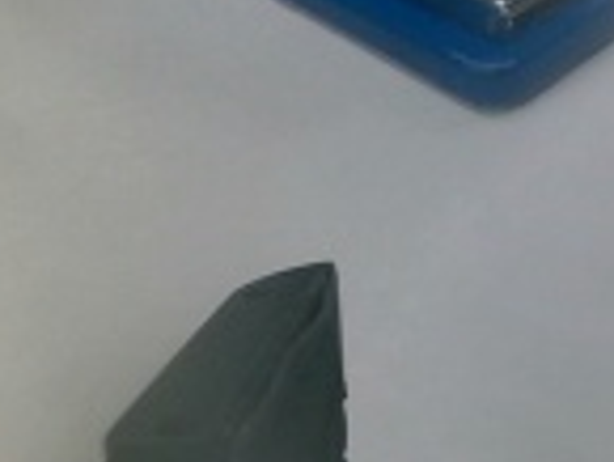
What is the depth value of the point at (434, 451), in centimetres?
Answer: Its depth is about 15.1 cm.
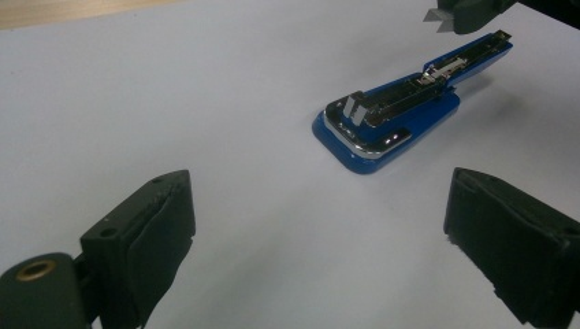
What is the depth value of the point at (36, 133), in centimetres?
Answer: Its depth is about 18.0 cm.
